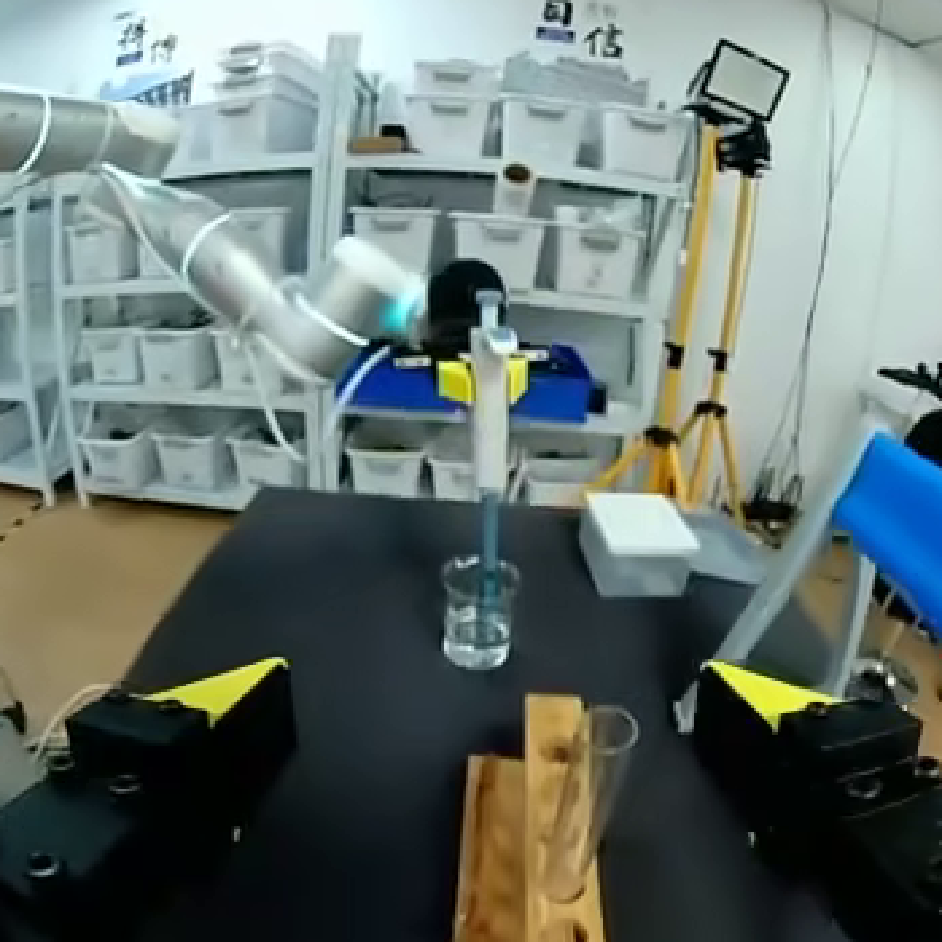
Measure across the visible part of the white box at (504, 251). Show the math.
Actual span ≈ 25.3 cm
Endpoints: (455, 246), (538, 256)
Span in the image = √((538 - 455)² + (256 - 246)²) = 84 px
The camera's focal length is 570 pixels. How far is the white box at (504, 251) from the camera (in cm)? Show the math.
Depth = focal length · actual span / span in the image = 570 · 25.3 / 84 = 171.7 cm
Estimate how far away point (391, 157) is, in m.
1.565
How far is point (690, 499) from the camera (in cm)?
207.7
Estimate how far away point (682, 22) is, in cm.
178.2
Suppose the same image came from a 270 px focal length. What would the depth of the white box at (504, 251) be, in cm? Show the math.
Depth = focal length · actual span / span in the image = 270 · 25.3 / 84 = 81.3 cm
